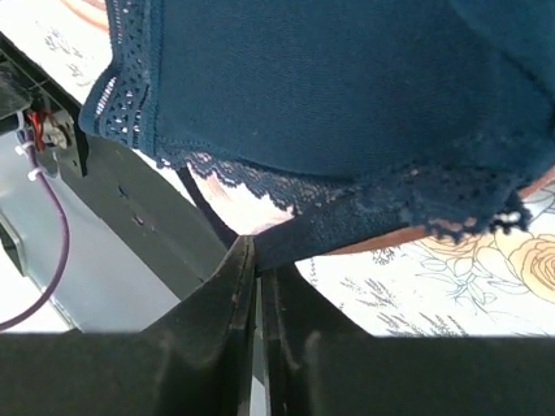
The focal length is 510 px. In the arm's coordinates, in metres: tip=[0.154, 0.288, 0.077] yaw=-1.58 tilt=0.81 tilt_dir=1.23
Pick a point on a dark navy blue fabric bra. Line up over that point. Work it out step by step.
Dark navy blue fabric bra: at (346, 37)
Where the gripper would land: (385, 156)
Error right in the image: about 0.010 m (as if seen from straight overhead; perspective puts the point's pixel left of the landing spot)
Error up in the image: about 0.060 m
Image right, in the arm's axes = (cos(yaw), sin(yaw)) = (cos(-1.58), sin(-1.58)) = (-0.009, -1.000)
Image up, in the arm's axes = (-sin(yaw), cos(yaw)) = (1.000, -0.009)
Move = error right * image right + error up * image up = 0.010 * (-0.009, -1.000) + 0.060 * (1.000, -0.009) = (0.060, -0.011) m
Goal = tip + move = (0.154, 0.288) + (0.060, -0.011) = (0.214, 0.277) m
Distance to move = sqrt(0.060^2 + (-0.011)^2) = 0.061 m
Lined up to begin with (within 0.02 m)? 0.061 >= 0.02, so no
